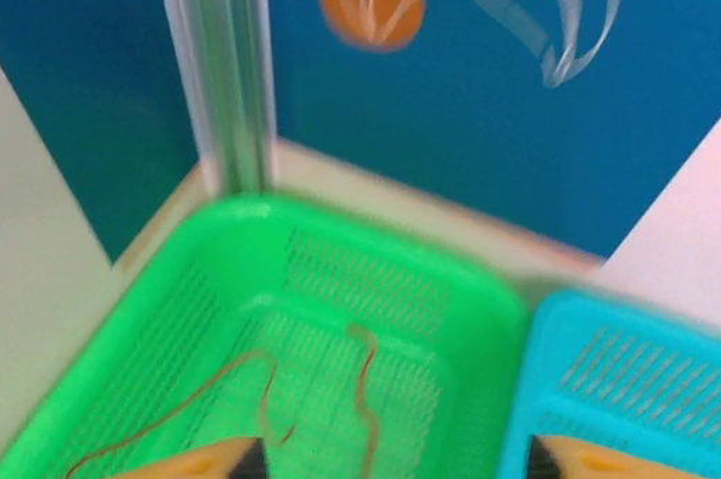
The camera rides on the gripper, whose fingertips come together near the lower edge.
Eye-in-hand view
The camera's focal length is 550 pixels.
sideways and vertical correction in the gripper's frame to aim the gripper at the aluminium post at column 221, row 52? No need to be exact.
103 mm to the left and 43 mm up
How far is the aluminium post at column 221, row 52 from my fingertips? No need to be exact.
298 mm
